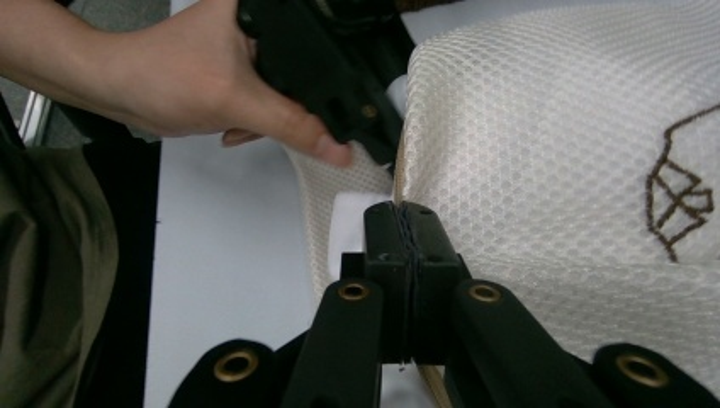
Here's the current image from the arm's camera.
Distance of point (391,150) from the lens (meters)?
0.149 m
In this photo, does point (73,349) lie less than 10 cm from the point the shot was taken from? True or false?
false
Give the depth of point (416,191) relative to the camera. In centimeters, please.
13.1 cm
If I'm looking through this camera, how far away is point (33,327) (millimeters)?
276 mm
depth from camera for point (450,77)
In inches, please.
5.7 in
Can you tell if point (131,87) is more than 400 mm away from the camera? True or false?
false
